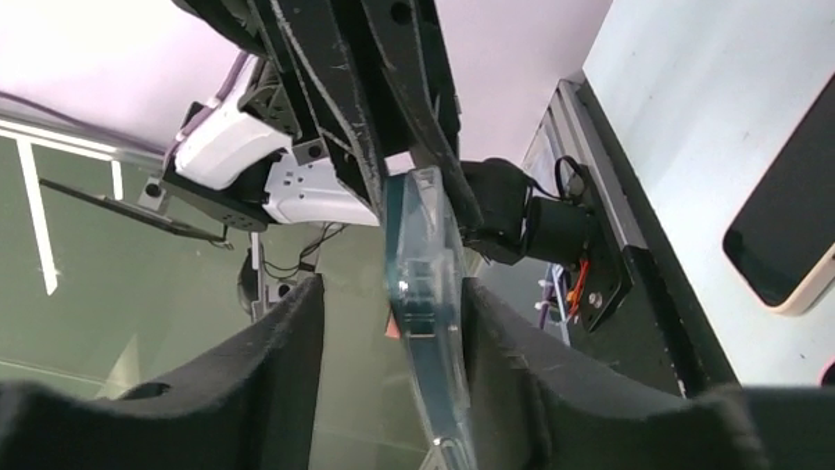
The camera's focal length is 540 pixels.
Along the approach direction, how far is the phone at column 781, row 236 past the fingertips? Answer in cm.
roughly 9.7 cm
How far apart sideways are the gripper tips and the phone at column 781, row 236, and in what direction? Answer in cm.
21.1 cm to the right
